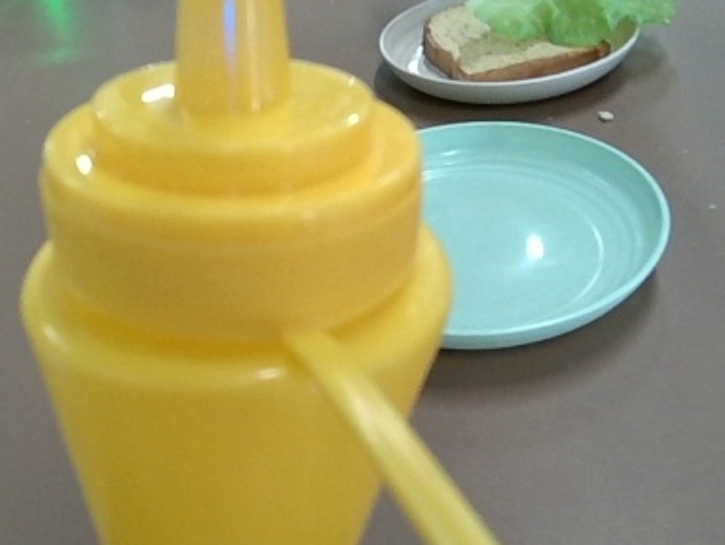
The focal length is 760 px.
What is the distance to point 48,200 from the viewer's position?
2.69 inches

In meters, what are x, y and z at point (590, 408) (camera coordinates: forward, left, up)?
(0.332, -0.098, -0.059)

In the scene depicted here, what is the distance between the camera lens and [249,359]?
64mm

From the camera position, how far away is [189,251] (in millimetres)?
62

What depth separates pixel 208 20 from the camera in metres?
0.070

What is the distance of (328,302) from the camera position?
0.067m

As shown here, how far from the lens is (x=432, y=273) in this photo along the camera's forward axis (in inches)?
3.11

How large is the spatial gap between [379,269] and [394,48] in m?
0.589

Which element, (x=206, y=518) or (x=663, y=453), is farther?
(x=663, y=453)

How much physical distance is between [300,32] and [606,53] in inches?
11.53

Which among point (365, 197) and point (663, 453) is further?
point (663, 453)

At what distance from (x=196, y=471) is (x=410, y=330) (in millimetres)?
24

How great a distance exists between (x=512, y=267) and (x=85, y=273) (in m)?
0.352

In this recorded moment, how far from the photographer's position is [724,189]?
449mm

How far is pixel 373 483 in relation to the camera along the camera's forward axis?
83 millimetres

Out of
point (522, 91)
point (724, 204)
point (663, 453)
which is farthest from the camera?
point (522, 91)

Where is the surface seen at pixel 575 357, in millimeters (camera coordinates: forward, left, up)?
(356, -98, -40)

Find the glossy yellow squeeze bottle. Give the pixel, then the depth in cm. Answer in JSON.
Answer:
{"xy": [222, 400], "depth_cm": 6.3}
